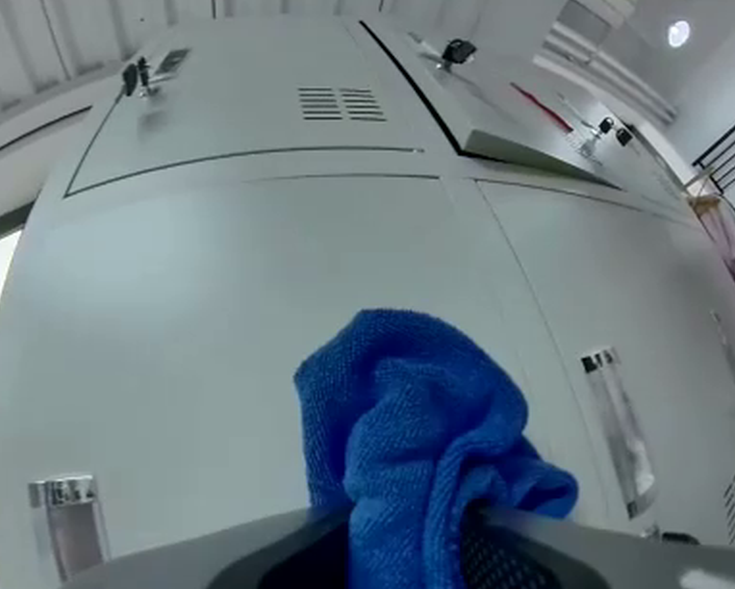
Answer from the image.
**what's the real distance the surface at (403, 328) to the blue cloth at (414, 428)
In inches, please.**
Roughly 1.3in.

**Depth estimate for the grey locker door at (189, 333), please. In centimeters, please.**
Roughly 11.7cm.

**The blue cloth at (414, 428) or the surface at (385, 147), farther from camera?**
My answer is the surface at (385, 147).

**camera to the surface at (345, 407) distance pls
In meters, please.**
It's about 0.092m away.

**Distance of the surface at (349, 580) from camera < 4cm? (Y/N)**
N

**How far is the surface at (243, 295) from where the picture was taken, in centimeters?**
Close to 13.1cm.

